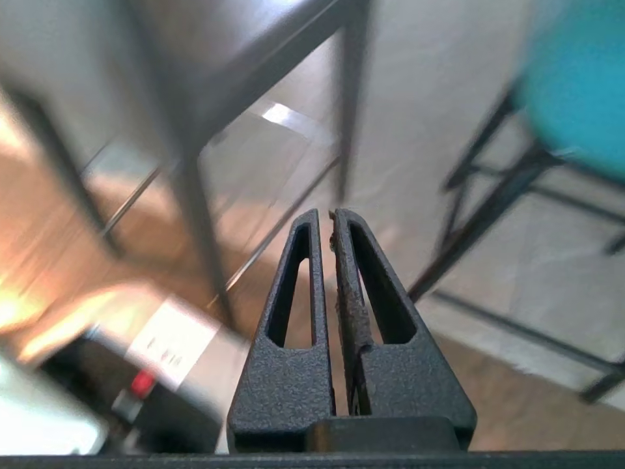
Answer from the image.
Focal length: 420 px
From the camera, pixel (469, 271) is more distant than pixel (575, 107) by 584 mm.
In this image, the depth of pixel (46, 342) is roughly 613 mm.
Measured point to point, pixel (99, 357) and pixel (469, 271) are 766 mm apart.
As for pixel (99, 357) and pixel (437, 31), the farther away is pixel (437, 31).
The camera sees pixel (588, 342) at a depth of 889 mm.
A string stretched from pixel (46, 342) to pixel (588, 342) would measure 1009 mm.
